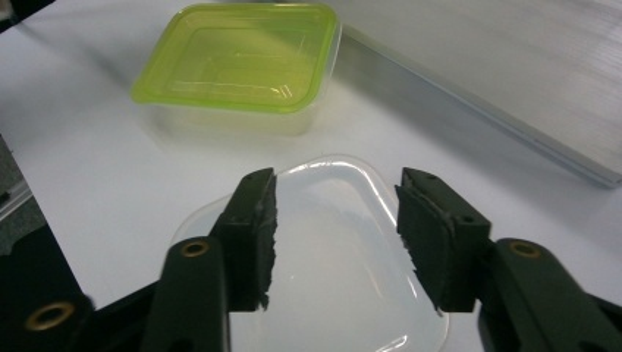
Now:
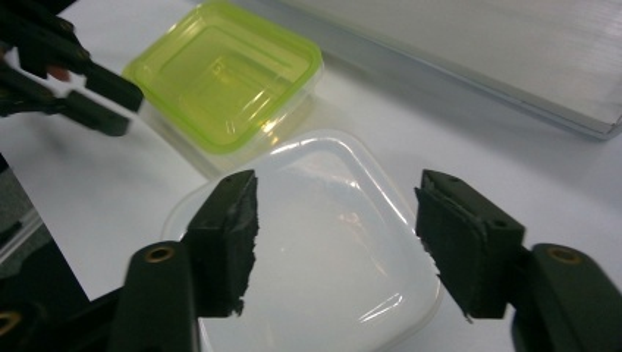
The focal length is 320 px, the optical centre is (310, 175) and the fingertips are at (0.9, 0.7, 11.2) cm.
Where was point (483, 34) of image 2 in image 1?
[502, 66]
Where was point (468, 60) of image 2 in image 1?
[486, 92]
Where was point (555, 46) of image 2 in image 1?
[573, 88]
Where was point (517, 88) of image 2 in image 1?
[532, 127]
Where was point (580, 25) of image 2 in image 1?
[599, 69]
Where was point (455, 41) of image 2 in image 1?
[473, 71]
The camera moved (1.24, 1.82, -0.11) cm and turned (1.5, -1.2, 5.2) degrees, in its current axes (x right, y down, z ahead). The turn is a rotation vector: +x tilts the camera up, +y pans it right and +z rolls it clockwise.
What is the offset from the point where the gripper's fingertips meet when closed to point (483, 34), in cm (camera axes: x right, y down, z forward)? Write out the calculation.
Match in image 1: (502, 66)
Lens distortion: small
Without the rotation = (502, 66) rotated by (-1.5, 1.2, -5.2) degrees = (499, 57)
Parallax in y = 57 − 34 = 23 px
Pixels from centre = 57 − 175 = -118 px
Depth = (focal length × move down − pixels from centre × move ahead) ÷ parallax = (320 × 1.82 − (-118) × (-0.11)) ÷ 23 = (582.4 − 12.98) ÷ 23 = 569.42 ÷ 23 = 24.8 cm
Right of the camera ≈ 13.6 cm
Down from the camera ≈ -11.0 cm
From the fingertips = (right, down, depth) − fingertips = (13.6, -11.0, 24.8) − (0.9, 0.7, 11.2) = (12.7, -11.7, 13.6) cm
Is that point where the fingertips would close? no
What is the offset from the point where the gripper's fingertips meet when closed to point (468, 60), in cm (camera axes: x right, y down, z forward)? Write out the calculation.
Match in image 1: (486, 92)
Lens distortion: small
Without the rotation = (486, 92) rotated by (-1.5, 1.2, -5.2) degrees = (486, 84)
Parallax in y = 84 − 60 = 24 px
Pixels from centre = 84 − 175 = -91 px
Depth = (focal length × move down − pixels from centre × move ahead) ÷ parallax = (320 × 1.82 − (-91) × (-0.11)) ÷ 24 = (582.4 − 10.01) ÷ 24 = 572.39 ÷ 24 = 23.8 cm
Right of the camera ≈ 11.9 cm
Down from the camera ≈ -8.6 cm
From the fingertips = (right, down, depth) − fingertips = (11.9, -8.6, 23.8) − (0.9, 0.7, 11.2) = (11.0, -9.3, 12.6) cm
Is that point where the fingertips would close? no
